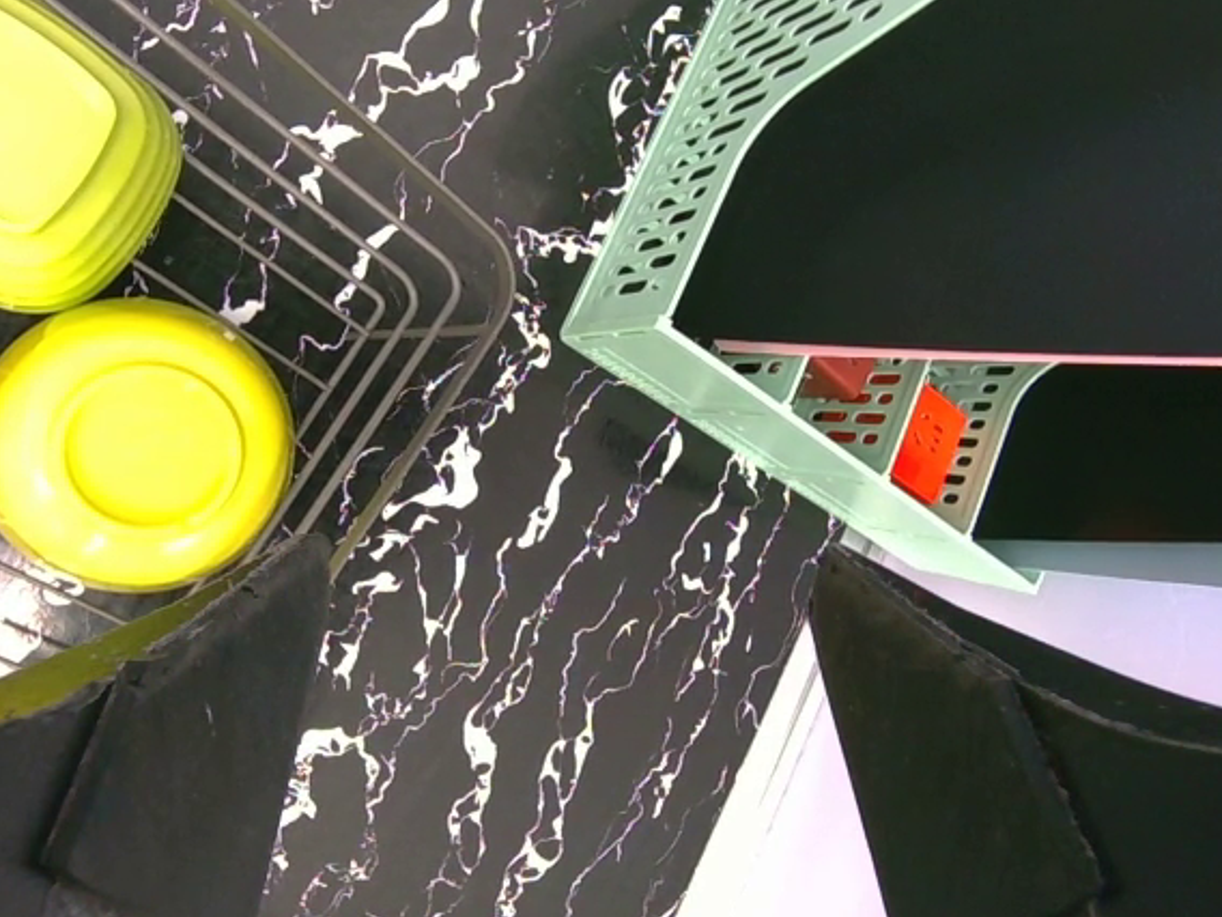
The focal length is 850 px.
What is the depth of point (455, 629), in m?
0.420
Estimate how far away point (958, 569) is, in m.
0.532
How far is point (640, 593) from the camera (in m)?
0.473
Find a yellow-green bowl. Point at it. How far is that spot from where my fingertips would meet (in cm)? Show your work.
Where the fingertips would meet: at (562, 562), depth ~ 14.9 cm
Yellow-green bowl: at (130, 427), depth ~ 28.1 cm
Ahead = object depth - fingertip depth = 28.1 - 14.9 = 13.2 cm
Right of the fingertips ~ -14.6 cm
Down from the fingertips ~ -2.8 cm
Distance = sqrt(ahead**2 + right**2 + down**2) = sqrt(13.2**2 + (-14.6)**2 + (-2.8)**2) = 19.9 cm
